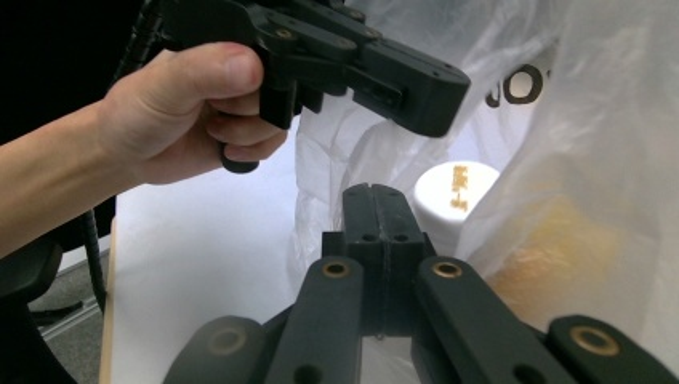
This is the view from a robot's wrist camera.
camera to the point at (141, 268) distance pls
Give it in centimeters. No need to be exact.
36 cm.

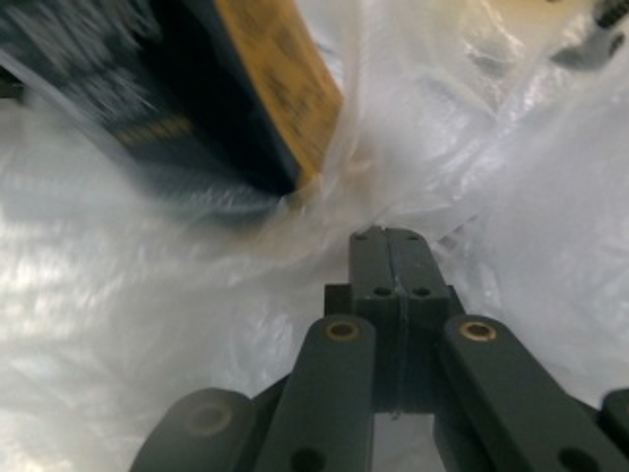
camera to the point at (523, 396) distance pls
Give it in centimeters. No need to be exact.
5 cm.

